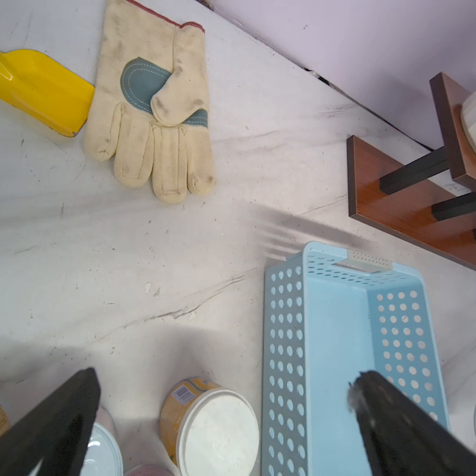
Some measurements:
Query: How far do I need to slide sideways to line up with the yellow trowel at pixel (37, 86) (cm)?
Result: Best guess: 19.2 cm to the left.
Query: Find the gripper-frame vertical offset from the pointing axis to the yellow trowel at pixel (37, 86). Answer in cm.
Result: It's 9.1 cm up in the gripper's frame.
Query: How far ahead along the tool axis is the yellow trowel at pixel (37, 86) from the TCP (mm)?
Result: 237 mm from the fingertips.
